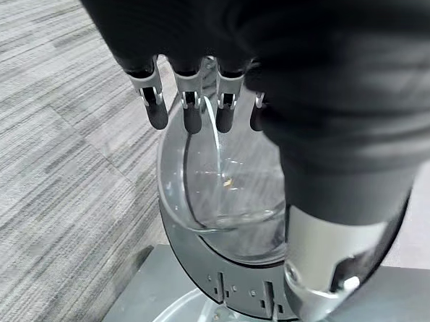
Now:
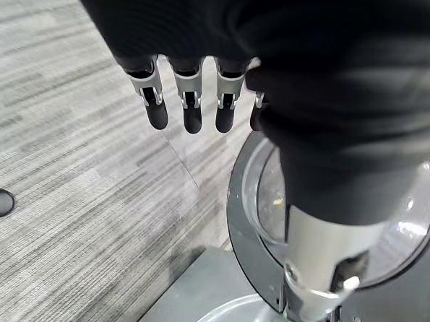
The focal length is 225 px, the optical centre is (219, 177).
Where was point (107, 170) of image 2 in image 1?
[4, 185]
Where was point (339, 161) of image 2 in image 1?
on the gripper
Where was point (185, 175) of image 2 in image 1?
[114, 173]
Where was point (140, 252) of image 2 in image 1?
[71, 271]
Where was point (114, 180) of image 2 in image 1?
[16, 195]
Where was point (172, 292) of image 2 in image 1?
[118, 305]
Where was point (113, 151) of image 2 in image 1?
[7, 161]
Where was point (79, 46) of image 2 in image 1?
out of view
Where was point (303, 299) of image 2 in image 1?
on the gripper
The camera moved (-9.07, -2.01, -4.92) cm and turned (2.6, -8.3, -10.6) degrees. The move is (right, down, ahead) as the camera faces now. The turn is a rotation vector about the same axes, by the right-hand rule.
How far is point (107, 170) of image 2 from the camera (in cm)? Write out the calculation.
In image 1: (4, 185)
Lens distortion: small
With the camera's turn undone = (4, 185) rotated by (-2.6, 8.3, 10.6) degrees = (60, 161)
Shift in x = 60 - 107 = -47 px
Pixels from centre = 60 - 219 = -159 px
Depth = (focal length * move right - pixels from centre * move ahead) / shift = (225 * (-9.07) - (-159) * (-4.92)) / (-47) = (-2040.75 - 782.28) / (-47) = -2823.03 / (-47) = 60.1 cm
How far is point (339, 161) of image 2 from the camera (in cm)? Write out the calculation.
In image 1: it moves with the camera, so can't triangulate
Depth by eye: about 5.6 cm
